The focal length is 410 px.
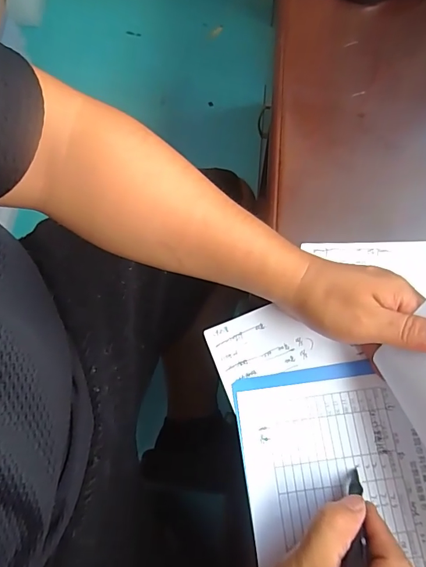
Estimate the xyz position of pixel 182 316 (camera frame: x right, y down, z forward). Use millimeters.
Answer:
(-43, 46, 594)

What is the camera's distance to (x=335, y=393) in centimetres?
34.1

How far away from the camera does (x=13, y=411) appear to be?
11.38 inches

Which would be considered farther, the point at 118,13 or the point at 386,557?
the point at 118,13

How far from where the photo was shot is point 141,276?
0.477m

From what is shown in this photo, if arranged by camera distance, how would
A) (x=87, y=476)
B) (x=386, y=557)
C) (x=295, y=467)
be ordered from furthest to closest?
(x=87, y=476), (x=295, y=467), (x=386, y=557)

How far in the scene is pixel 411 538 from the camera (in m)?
0.313

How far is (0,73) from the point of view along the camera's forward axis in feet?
0.747

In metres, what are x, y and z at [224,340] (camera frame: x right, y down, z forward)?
(0.011, 0.048, 0.355)

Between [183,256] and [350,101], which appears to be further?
[350,101]

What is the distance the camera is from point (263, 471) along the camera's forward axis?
0.330 meters

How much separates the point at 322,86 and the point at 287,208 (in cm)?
14.5

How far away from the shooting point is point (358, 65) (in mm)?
420

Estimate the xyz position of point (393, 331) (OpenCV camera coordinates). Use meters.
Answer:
(0.120, 0.031, 0.270)

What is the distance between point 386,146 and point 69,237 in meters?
0.350

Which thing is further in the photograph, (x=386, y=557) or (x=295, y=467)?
(x=295, y=467)

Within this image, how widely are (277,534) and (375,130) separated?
0.367 metres

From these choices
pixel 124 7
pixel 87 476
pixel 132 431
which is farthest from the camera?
pixel 124 7

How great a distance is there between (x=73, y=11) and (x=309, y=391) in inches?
61.17

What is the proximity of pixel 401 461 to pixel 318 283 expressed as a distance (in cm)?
15.9

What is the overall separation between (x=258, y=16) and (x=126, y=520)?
50.49 inches

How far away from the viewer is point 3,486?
27.8cm

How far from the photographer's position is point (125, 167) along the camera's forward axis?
0.271 m
